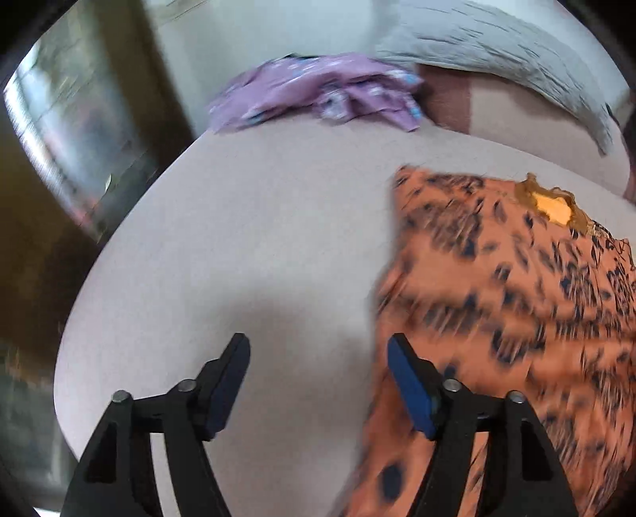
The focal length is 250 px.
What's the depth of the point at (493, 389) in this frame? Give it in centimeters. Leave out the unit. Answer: 13.0
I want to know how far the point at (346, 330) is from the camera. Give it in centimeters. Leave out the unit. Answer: 17.6
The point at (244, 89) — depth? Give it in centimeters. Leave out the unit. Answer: 41.2
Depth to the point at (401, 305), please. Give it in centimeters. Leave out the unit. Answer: 17.6
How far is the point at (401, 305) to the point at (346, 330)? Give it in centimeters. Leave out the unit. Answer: 4.6
